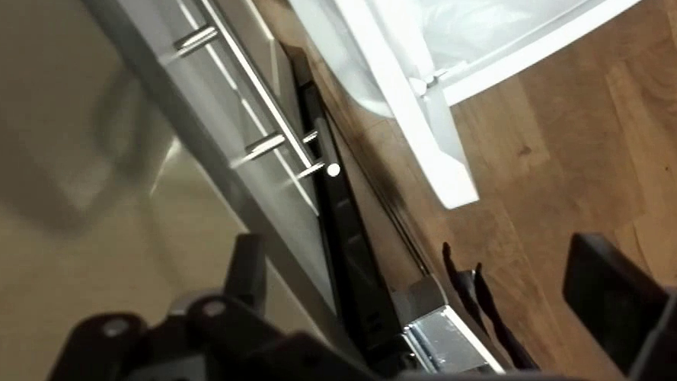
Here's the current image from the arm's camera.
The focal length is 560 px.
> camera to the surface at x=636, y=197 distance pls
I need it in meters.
About 1.41 metres from the camera.
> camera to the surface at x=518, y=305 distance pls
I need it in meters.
About 1.52 metres from the camera.
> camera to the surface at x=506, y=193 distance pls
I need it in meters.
About 1.36 metres from the camera.
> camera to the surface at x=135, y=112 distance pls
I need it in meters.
About 0.21 metres from the camera.
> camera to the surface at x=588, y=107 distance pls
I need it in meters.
About 1.29 metres from the camera.
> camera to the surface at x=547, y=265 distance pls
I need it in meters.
About 1.48 metres from the camera.
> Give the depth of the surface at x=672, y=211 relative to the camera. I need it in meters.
I'd say 1.45 metres.
